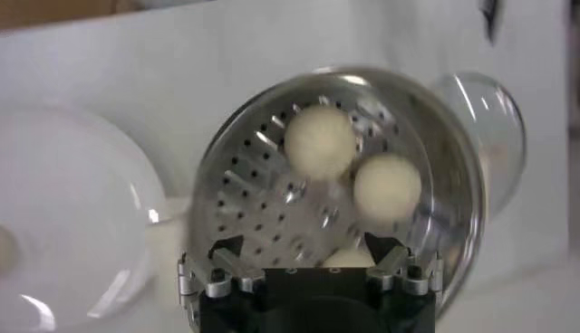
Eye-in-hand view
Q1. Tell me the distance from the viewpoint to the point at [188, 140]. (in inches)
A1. 17.2 in

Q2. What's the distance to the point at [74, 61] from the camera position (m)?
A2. 0.388 m

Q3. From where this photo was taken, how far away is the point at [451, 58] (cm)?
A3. 51.3 cm

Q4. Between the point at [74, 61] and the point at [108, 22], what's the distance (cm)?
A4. 6.8 cm

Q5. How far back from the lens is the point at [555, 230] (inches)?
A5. 24.9 in

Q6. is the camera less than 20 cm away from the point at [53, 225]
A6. nope

